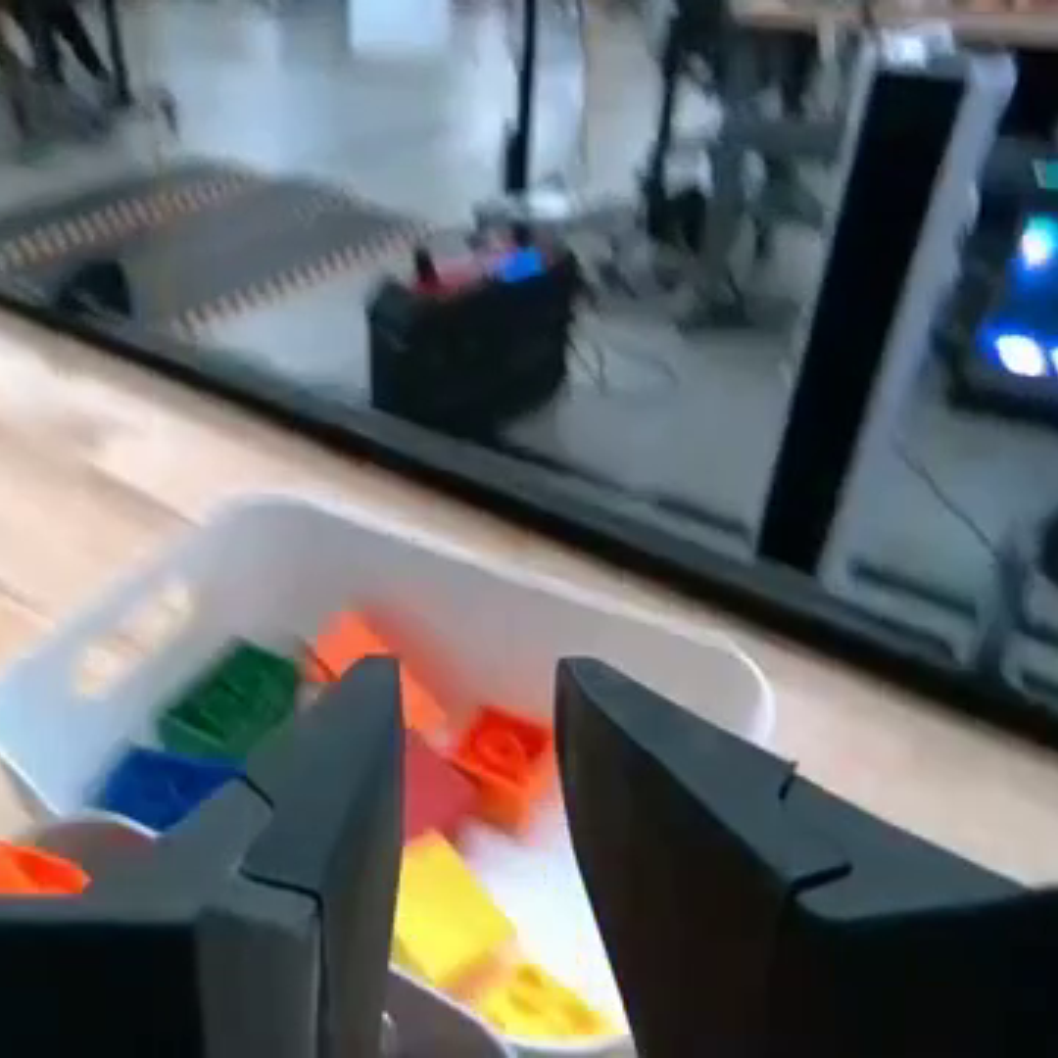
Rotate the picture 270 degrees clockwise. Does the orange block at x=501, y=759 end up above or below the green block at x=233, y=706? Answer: above
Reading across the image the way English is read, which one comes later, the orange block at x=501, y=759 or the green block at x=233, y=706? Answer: the orange block
